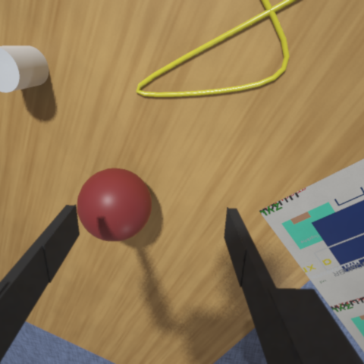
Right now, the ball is 1.6 in from the gripper tips.
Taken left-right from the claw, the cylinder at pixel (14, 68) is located 3.3 in left.
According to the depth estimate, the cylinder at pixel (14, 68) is 6.3 in from the camera.
